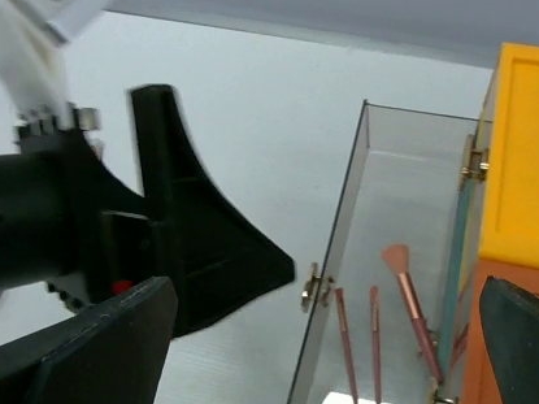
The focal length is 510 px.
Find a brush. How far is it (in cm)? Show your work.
Pixel: (396, 256)
Endpoints: (393, 244), (424, 359)
Apparent size = sqrt((424 - 393)**2 + (359 - 244)**2) = 119 px
Real size ~ 9.6 cm
Depth = focal length * real size / apparent size = 510 * 9.6 / 119 = 41.1 cm
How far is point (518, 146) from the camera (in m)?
0.312
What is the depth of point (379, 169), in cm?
58.1
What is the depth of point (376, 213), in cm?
55.6
